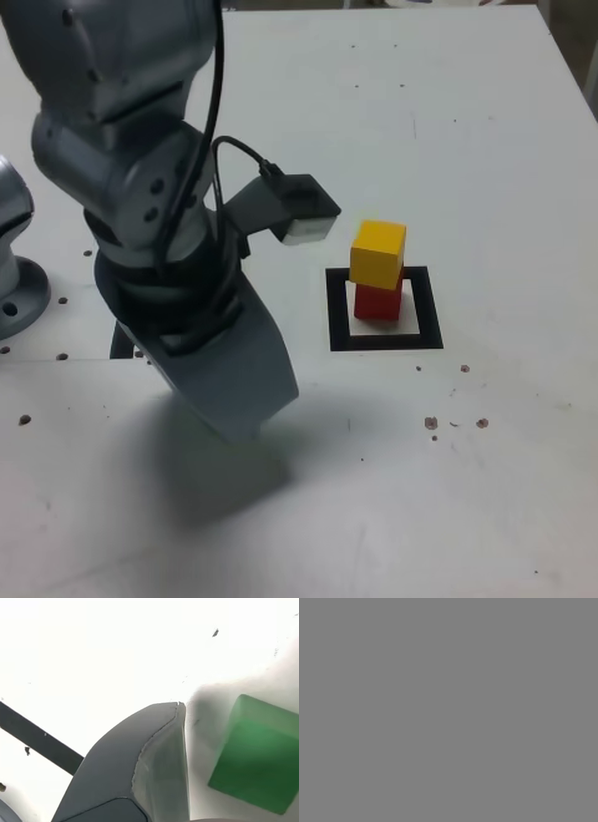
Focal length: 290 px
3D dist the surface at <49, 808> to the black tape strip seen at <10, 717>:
0.076 meters
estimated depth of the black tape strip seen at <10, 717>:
0.213 meters
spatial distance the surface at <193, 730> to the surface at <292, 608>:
0.084 meters
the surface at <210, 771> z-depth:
0.178 meters
